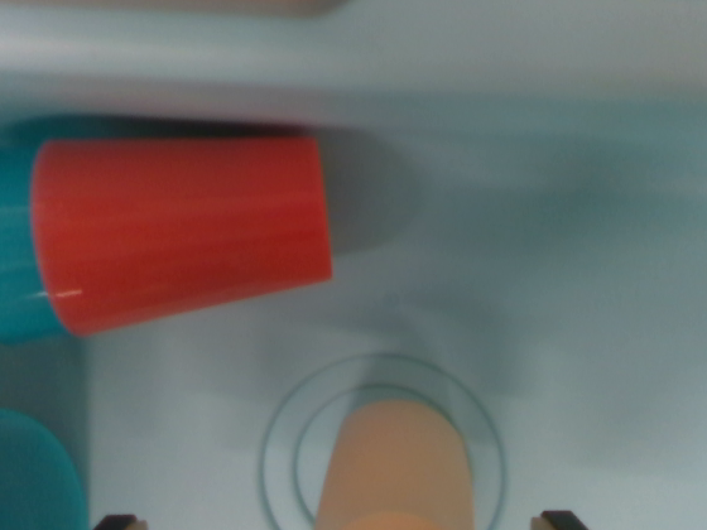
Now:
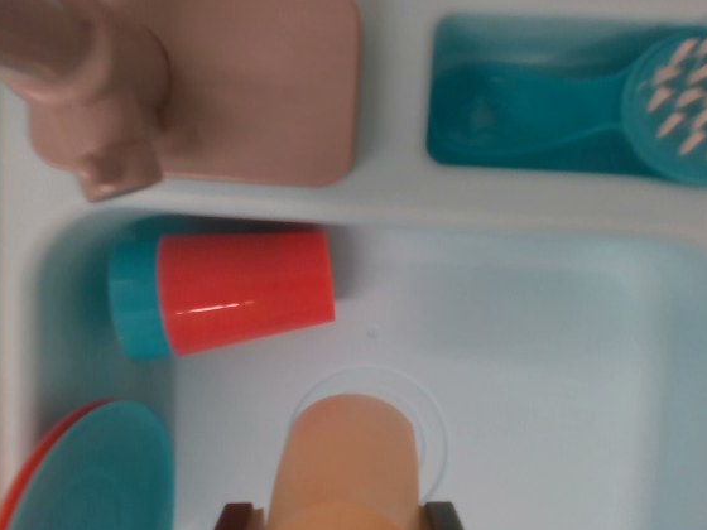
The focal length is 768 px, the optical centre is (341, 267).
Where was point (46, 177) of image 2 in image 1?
out of view
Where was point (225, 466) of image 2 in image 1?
[167, 504]
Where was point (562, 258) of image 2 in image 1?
[682, 184]
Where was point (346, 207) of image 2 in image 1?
[351, 57]
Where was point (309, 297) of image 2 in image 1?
[289, 239]
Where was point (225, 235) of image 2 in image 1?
[151, 140]
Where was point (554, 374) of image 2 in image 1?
[666, 363]
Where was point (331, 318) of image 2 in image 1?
[326, 276]
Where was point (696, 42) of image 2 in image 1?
out of view
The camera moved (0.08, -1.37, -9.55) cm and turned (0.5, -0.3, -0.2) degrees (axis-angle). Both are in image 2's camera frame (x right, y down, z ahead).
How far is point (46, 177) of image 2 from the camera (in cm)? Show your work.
Same point in image 1: out of view, so can't triangulate
Depth by eye ≈ 21.3 cm
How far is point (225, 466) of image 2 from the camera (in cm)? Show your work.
Same point in image 1: (167, 504)
Lens distortion: small
Corrected for the turn = (167, 504) rotated by (-0.5, 0.3, 0.2) degrees = (170, 510)
Disparity in x = 170 − 225 = -55 px
Pixels from centre = 170 − 341 = -171 px
Depth = (focal length × move right − pixels from centre × move ahead) / disparity = (768 × 0.08 − (-171) × (-9.55)) / (-55) = (61.44 − 1633.05) / (-55) = -1571.61 / (-55) = 28.6 cm
